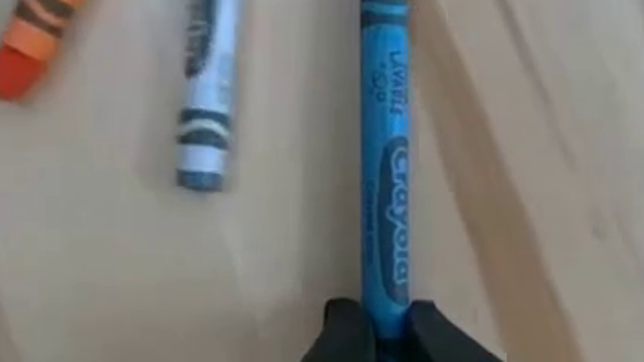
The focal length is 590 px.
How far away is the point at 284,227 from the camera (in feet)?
0.368

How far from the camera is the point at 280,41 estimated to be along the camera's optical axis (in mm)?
114

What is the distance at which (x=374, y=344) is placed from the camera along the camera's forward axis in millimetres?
83

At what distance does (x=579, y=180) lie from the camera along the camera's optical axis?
11.0 cm

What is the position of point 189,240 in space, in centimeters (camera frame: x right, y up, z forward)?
(-2.5, -1.1, 11.3)

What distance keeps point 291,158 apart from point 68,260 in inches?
1.86

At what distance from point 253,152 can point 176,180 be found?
0.049 feet

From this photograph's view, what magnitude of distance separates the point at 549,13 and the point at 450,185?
0.037m

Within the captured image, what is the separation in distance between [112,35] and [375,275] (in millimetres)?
67

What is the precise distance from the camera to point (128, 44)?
0.116 meters

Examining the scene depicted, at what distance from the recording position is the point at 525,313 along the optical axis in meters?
0.109

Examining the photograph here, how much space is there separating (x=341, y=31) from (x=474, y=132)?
31 millimetres

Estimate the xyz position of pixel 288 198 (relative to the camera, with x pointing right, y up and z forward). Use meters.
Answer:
(-0.006, -0.003, 0.112)

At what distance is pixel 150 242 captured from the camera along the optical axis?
0.373ft

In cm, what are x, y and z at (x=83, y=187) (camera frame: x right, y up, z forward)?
(-4.6, -0.1, 11.5)

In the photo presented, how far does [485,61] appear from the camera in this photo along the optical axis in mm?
112

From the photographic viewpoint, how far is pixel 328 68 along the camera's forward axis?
113mm

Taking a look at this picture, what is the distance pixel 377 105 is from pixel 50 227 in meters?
0.067
